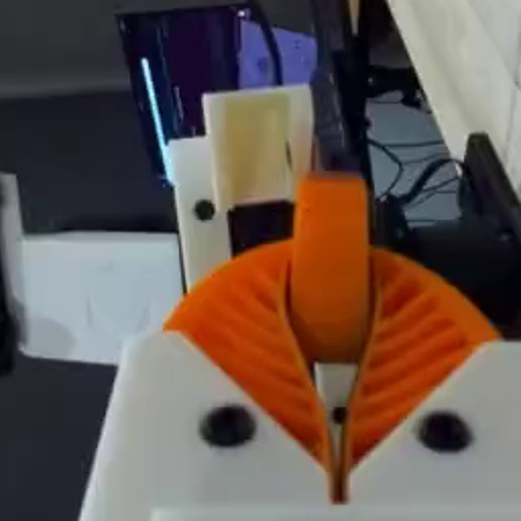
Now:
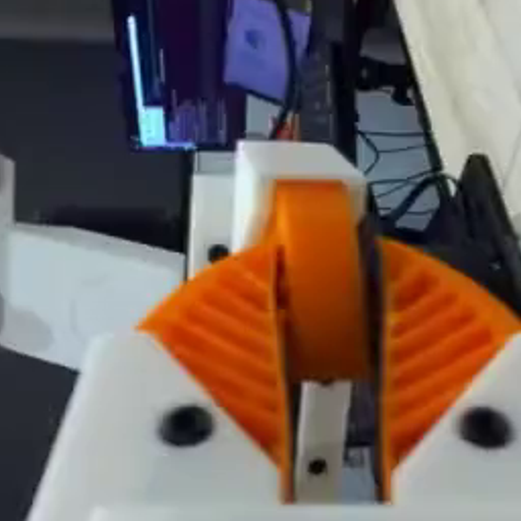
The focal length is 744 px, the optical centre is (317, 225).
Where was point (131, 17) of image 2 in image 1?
[144, 59]
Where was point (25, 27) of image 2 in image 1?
[45, 83]
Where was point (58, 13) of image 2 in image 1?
[75, 66]
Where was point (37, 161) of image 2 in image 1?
[69, 211]
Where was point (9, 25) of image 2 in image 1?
[30, 83]
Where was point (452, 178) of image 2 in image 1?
[457, 160]
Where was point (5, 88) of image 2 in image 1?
[32, 144]
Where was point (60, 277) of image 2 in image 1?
[72, 278]
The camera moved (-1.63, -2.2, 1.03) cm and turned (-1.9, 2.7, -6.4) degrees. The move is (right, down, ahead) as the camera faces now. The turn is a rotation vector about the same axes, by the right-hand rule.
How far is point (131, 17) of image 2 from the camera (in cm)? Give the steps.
In image 1: (144, 59)
Lens distortion: small
With the camera's turn undone = (144, 59) rotated by (1.9, -2.7, 6.4) degrees = (127, 10)
Parallax in y = 10 − 17 = -7 px, too small to triangulate
Estimated depth ≈ 206.9 cm
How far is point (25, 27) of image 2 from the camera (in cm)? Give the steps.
In image 1: (45, 83)
Lens distortion: small
With the camera's turn undone = (45, 83) rotated by (1.9, -2.7, 6.4) degrees = (22, 22)
Parallax in y = 22 − 27 = -5 px, too small to triangulate
Estimated depth ≈ 343.4 cm
